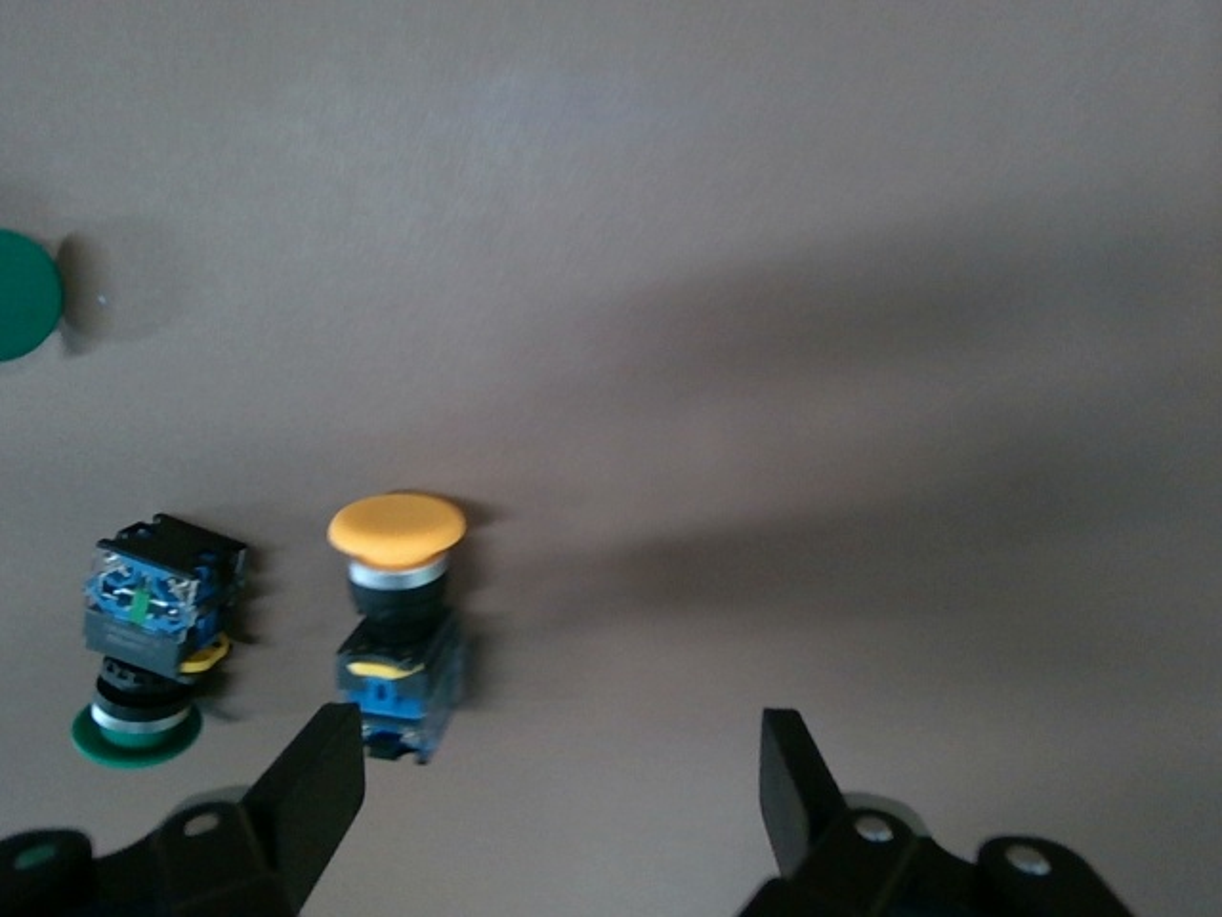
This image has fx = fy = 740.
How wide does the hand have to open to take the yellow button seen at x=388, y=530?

3.9 cm

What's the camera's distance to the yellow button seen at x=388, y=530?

21.3 cm

